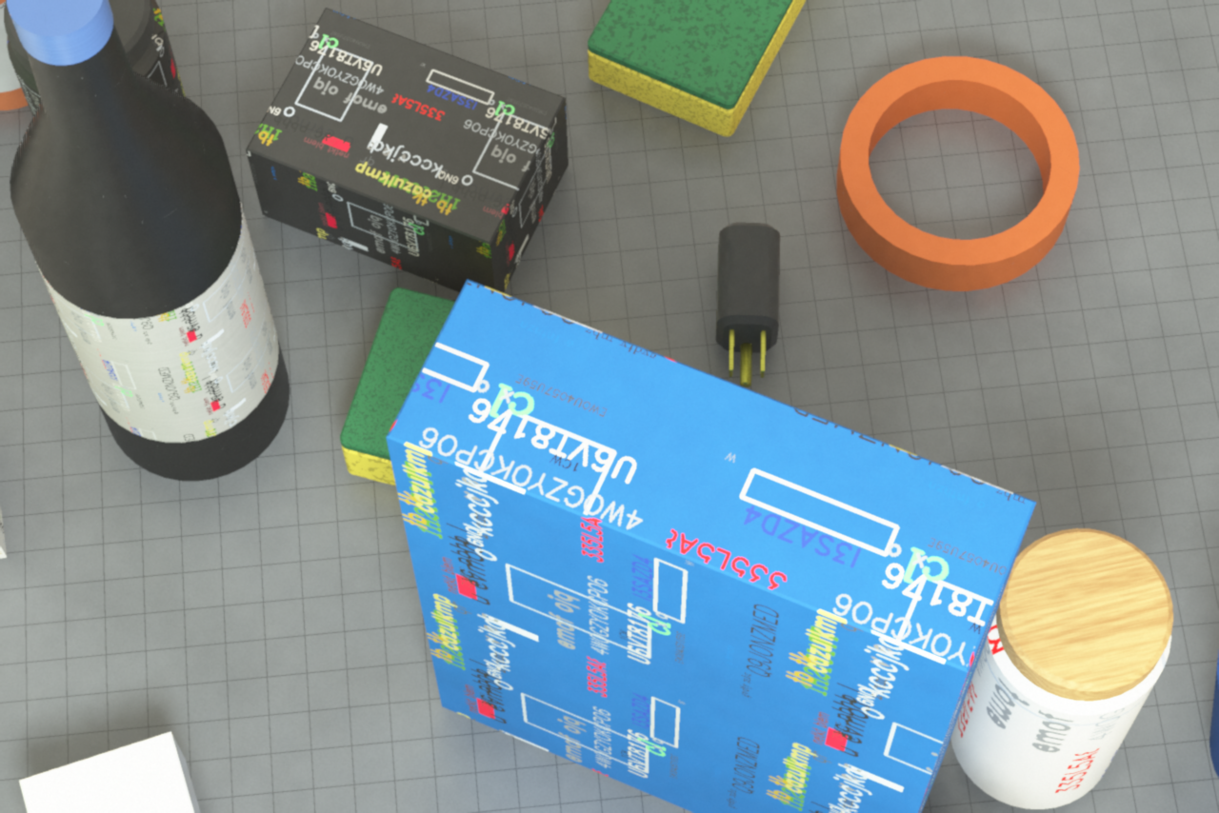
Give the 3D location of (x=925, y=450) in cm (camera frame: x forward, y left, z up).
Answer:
(110.0, -12.8, -1.8)

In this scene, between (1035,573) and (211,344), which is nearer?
(1035,573)

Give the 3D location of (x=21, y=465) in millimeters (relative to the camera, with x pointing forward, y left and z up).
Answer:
(1100, 238, -24)

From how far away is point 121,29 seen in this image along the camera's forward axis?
3.453 feet

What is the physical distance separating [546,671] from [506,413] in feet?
0.55

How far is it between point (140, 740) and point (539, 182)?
0.28 m

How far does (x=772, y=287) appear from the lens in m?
1.10

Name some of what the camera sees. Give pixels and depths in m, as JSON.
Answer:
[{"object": "bottle", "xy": [145, 250], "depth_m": 0.923}, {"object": "box", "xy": [409, 154], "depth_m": 1.092}]

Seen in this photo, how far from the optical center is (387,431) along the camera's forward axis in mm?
1069

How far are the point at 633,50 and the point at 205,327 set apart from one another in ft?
0.83

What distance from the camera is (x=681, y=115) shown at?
1.16 meters

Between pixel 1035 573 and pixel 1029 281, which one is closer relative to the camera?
pixel 1035 573

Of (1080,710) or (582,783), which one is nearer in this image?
(1080,710)

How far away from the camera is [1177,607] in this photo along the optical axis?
107.2cm

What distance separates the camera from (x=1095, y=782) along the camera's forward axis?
3.372ft

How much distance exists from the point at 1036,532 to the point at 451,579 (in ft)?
0.93

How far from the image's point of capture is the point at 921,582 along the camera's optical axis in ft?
2.61

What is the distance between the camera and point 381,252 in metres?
1.13
